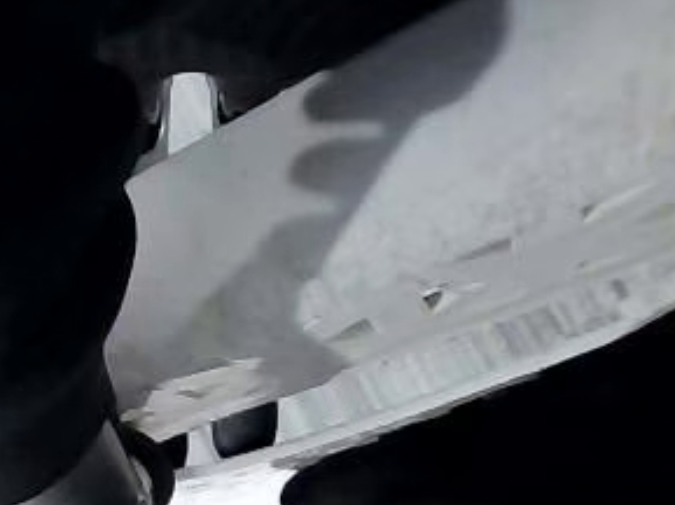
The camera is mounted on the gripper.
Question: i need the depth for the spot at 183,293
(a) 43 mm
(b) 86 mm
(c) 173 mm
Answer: b

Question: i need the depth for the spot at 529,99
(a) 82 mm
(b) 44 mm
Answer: a

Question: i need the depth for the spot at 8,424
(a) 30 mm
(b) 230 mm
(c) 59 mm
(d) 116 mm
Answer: c

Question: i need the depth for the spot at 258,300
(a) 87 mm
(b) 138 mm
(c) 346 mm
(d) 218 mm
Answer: a

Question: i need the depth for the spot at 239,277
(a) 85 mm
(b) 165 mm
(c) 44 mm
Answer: a

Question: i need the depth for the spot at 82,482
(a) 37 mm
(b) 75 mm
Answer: b

